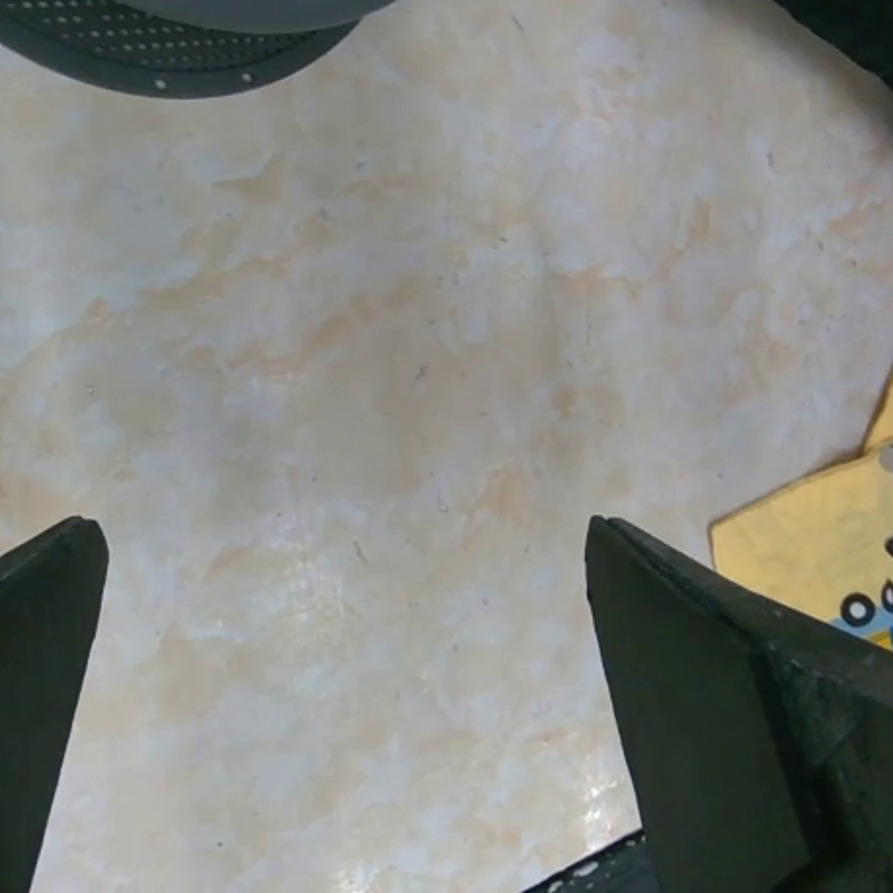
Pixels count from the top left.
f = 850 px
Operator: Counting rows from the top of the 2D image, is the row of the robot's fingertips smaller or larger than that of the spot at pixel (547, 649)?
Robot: smaller
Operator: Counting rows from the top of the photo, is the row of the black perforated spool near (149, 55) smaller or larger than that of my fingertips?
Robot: smaller
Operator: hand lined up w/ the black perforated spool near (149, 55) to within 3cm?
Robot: no
